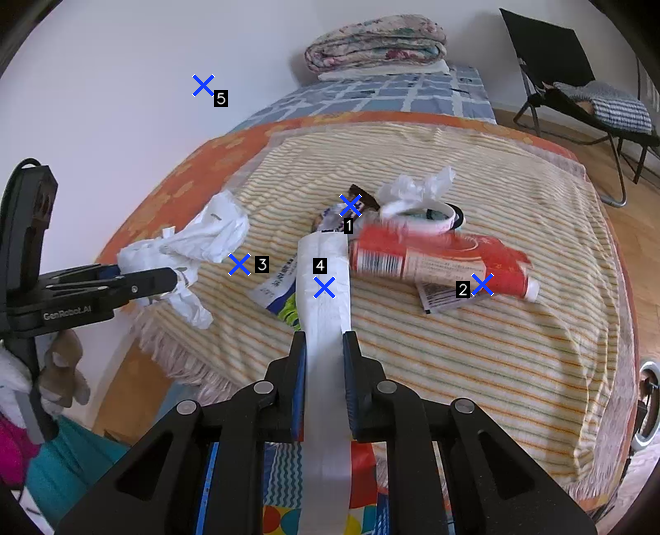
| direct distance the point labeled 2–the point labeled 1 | 6 inches |
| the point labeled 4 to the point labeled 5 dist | 43 inches |
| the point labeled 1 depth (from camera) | 11 inches |
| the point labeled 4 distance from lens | 5 inches |
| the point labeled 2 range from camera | 7 inches |
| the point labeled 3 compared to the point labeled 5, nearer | The point labeled 3 |
